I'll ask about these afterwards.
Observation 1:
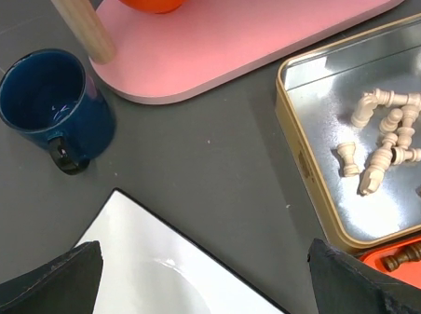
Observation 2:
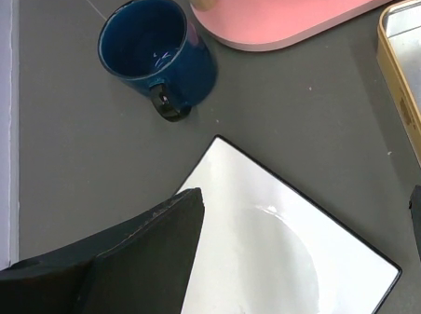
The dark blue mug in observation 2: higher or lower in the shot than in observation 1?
higher
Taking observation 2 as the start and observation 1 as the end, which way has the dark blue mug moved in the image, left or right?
left
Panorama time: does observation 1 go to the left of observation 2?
no
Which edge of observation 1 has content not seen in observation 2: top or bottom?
top
